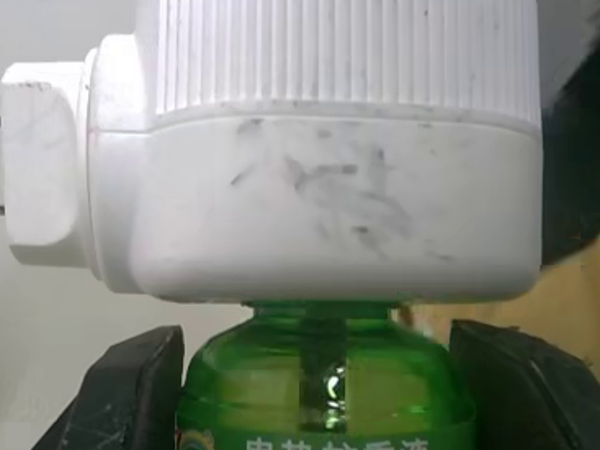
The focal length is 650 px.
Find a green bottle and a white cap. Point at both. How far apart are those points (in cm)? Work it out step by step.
Green bottle: at (326, 418), depth ~ 7.2 cm
White cap: at (311, 123), depth ~ 6.9 cm
Gap in the image plane ~ 3.2 cm
Depth gap = 7.2 - 6.9 = 0.3 cm
Straight-line distance = sqrt(gap in the image plane**2 + depth gap**2) = sqrt(3.2**2 + 0.3**2) = 3.2 cm
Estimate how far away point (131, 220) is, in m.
0.07
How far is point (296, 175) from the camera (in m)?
0.07
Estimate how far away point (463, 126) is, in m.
0.07
